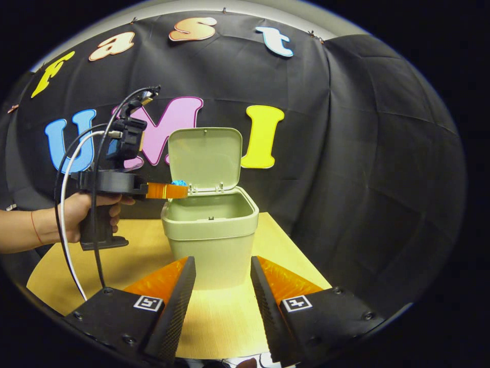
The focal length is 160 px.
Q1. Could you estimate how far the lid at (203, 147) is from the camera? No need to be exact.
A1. approx. 16 inches

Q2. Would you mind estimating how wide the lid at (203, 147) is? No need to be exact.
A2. approx. 8 inches

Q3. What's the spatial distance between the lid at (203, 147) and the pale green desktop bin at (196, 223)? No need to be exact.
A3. approx. 9 inches

